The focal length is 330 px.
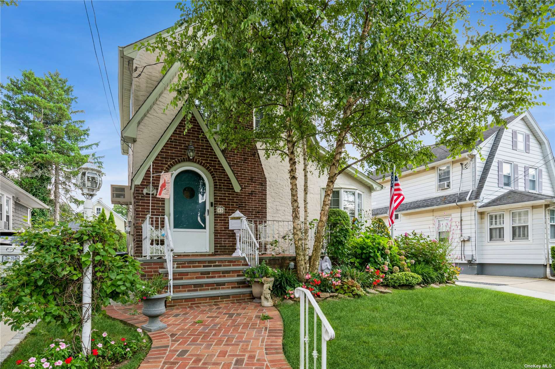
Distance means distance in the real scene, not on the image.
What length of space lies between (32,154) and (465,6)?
26.7 meters

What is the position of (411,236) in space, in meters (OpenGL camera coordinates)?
(4.70, -1.83, -11.54)

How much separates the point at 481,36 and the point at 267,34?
14.7 ft

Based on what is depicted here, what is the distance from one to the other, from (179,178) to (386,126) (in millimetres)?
5591

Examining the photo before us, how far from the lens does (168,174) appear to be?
26.2 ft

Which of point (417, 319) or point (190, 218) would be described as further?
point (190, 218)

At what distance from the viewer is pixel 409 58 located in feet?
19.2

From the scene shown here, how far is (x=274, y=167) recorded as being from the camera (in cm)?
1153

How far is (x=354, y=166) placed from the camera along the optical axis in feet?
38.7

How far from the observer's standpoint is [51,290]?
3604 millimetres

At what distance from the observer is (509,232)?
14.5 metres

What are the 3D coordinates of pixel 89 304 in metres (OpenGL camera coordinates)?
(-2.20, -1.40, -3.86)

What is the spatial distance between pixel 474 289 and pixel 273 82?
7.24 metres

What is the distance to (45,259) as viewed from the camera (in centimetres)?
350

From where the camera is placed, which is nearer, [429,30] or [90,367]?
[90,367]

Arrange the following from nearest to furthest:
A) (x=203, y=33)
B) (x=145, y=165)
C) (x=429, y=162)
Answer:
(x=203, y=33), (x=145, y=165), (x=429, y=162)

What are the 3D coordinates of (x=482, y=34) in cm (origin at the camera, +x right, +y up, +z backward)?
(419, 306, -673)

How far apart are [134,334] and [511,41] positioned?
8.46 meters

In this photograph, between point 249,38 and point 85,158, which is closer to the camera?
point 249,38

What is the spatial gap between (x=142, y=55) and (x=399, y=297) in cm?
1011

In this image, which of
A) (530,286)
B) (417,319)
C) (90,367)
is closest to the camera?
(90,367)

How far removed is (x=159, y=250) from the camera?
7934 mm

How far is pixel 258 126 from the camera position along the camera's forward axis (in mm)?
8727
